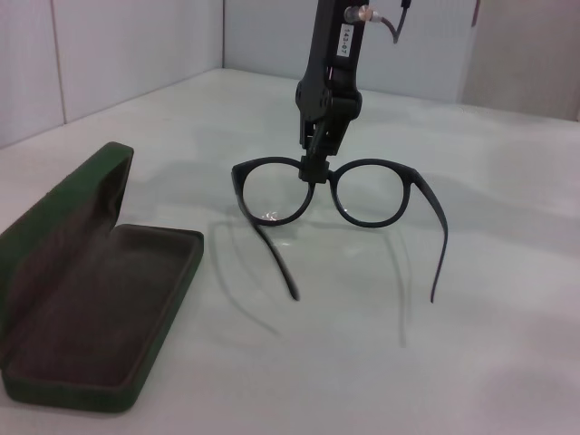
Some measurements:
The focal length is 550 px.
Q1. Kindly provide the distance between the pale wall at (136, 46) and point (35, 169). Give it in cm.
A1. 26.7 cm

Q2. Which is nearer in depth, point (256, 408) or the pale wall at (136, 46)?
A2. point (256, 408)

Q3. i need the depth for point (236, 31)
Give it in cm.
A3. 91.7 cm

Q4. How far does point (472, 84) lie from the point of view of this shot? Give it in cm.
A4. 82.9 cm

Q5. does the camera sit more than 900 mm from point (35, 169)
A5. no

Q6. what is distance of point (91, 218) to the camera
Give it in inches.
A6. 13.5 in

